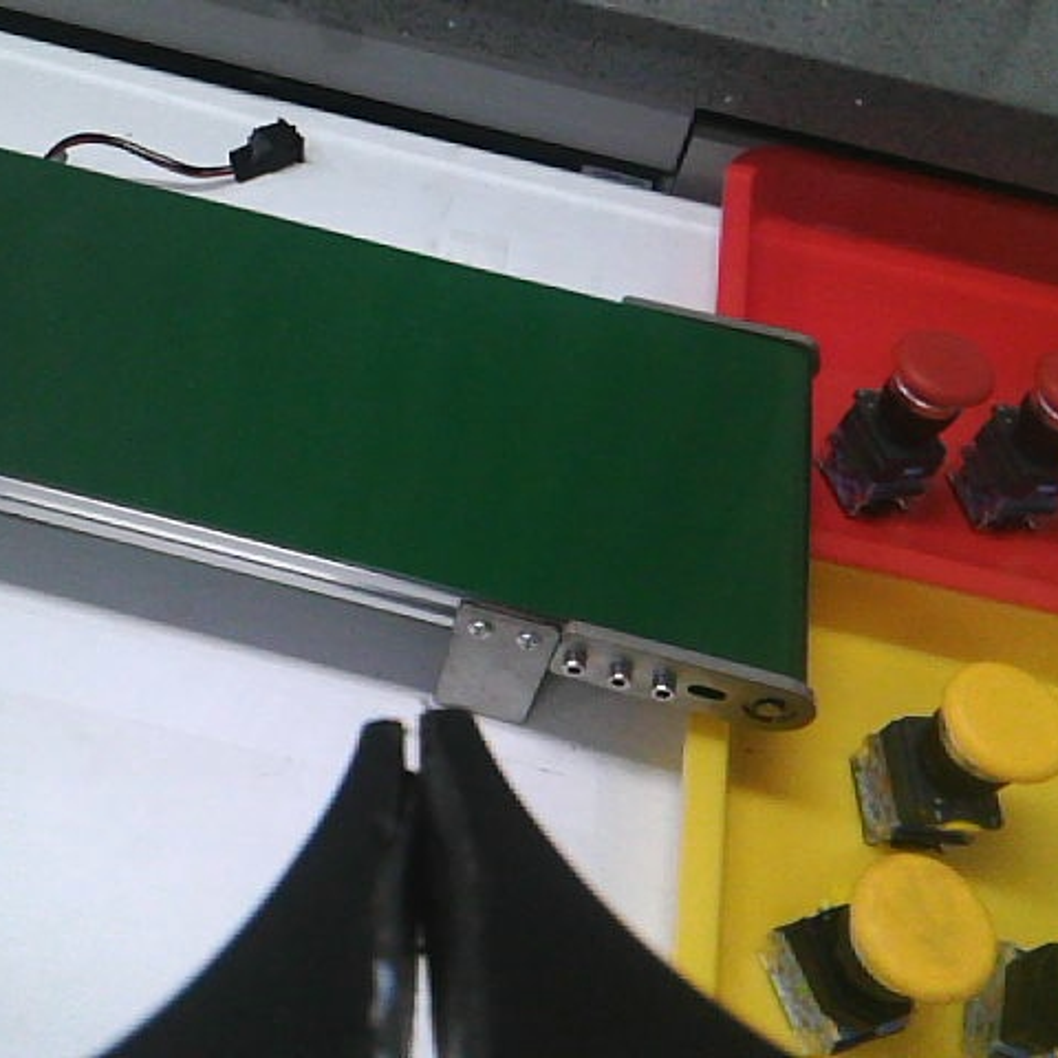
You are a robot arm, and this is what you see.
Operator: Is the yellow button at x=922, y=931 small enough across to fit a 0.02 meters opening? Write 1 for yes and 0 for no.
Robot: 0
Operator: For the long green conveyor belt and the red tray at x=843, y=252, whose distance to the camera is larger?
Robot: the red tray
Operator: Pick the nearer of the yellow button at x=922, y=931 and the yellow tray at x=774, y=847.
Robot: the yellow button
